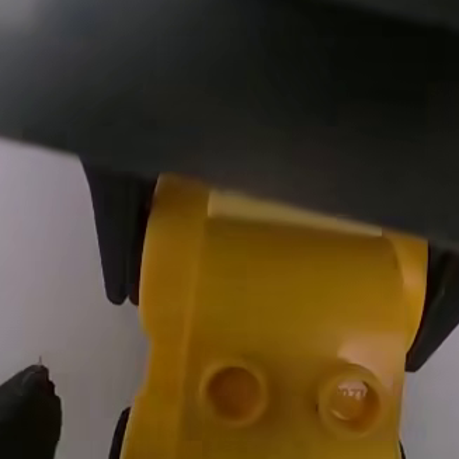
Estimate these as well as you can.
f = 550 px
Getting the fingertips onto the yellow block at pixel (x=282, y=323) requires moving 0 centimeters right, 2 centimeters up and 0 centimeters back.
